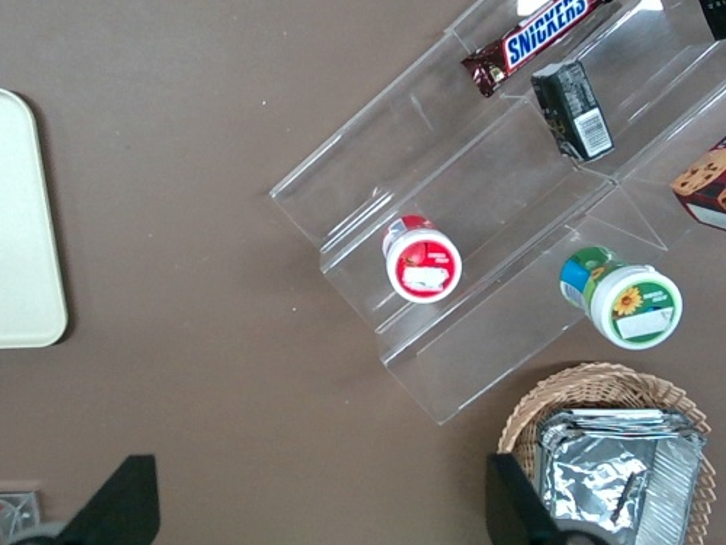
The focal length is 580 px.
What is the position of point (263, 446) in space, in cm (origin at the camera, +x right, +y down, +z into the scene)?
(-11.2, 19.6, 65.2)

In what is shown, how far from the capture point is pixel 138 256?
1.929ft

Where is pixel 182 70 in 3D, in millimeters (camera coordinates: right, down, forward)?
(-169, -189, 536)

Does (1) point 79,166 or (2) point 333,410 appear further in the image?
(2) point 333,410

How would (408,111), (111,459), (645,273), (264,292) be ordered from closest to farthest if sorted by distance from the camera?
1. (645,273)
2. (408,111)
3. (264,292)
4. (111,459)

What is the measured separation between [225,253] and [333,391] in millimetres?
190

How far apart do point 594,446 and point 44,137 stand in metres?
0.629

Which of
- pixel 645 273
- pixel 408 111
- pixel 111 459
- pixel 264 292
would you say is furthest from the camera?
pixel 111 459

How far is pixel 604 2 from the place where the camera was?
17.94 inches

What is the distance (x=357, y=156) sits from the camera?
22.15 inches

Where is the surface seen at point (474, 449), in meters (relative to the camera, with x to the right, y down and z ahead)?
(0.127, 0.202, 0.663)

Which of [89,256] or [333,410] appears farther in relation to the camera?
[333,410]

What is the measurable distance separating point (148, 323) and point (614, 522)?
535 mm

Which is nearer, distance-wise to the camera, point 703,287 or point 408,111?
point 408,111

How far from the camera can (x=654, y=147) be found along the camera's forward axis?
1.730 feet

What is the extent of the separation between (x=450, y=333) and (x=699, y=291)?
27.5 centimetres

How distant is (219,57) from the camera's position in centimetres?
53.4

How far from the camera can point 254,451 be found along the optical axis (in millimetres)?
653

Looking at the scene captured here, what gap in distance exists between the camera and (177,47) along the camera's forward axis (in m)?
0.531

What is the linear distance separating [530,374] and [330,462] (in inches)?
9.73

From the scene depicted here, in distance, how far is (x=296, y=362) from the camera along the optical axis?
624 millimetres

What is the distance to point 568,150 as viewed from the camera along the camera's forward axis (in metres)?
0.457

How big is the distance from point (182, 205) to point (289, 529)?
1.299 feet
